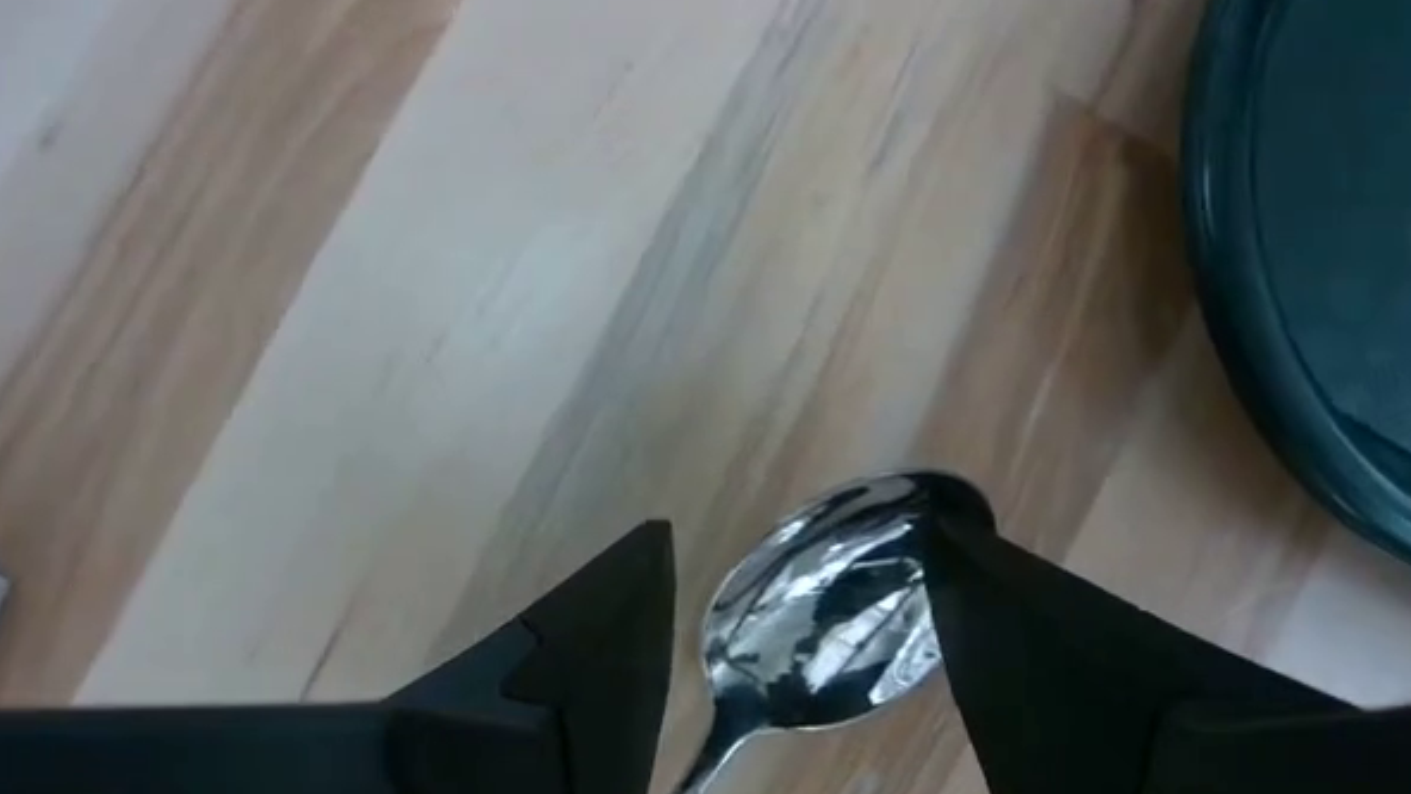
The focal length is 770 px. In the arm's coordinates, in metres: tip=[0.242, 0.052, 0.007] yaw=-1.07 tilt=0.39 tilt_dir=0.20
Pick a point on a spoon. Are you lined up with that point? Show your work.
Spoon: at (823, 630)
Spot straight below the gripper: (785, 540)
Offset right in the picture ≈ 0.006 m
Offset up in the picture ≈ -0.015 m
Picture right, in the arm's axes = (cos(yaw), sin(yaw)) = (cos(-1.07), sin(-1.07)) = (0.480, -0.877)
Picture up, in the arm's axes = (-sin(yaw), cos(yaw)) = (0.877, 0.480)
Move = offset right * picture right + offset up * picture up = 0.006 * (0.480, -0.877) + (-0.015) * (0.877, 0.480) = (-0.010, -0.012) m
Target = tip + move = (0.242, 0.052) + (-0.010, -0.012) = (0.232, 0.040) m
Length of the move = sqrt((-0.010)^2 + (-0.012)^2) = 0.016 m
Lined up (within 0.02 m)? 0.016 < 0.02, so yes
